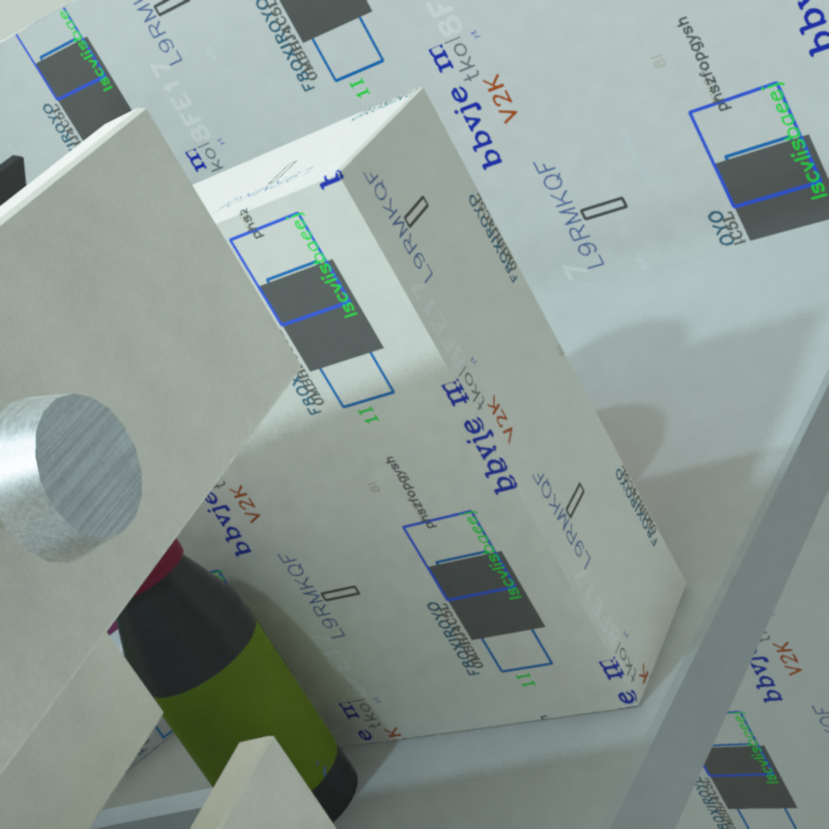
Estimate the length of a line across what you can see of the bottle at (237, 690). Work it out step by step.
True size ≈ 4.3 cm
Edges: (174, 733), (283, 661)
Apparent size = √((283 - 174)² + (733 - 661)²) = 131 px
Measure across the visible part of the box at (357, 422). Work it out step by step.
True size ≈ 20.9 cm
Edges: (224, 172), (517, 722)
Apparent size = √((517 - 224)² + (722 - 172)²) = 623 px
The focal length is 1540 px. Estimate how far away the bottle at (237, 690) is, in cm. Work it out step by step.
Depth = focal length × true size / apparent size = 1540 × 4.3 / 131 = 50.5 cm
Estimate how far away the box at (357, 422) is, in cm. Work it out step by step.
Depth = focal length × true size / apparent size = 1540 × 20.9 / 623 = 51.7 cm
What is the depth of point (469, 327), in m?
0.466
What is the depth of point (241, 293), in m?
0.346
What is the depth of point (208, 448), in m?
0.320
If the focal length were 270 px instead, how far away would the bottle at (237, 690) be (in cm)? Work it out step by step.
Depth = focal length × true size / apparent size = 270 × 4.3 / 131 = 8.9 cm
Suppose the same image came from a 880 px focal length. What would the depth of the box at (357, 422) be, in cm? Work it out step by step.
Depth = focal length × true size / apparent size = 880 × 20.9 / 623 = 29.5 cm
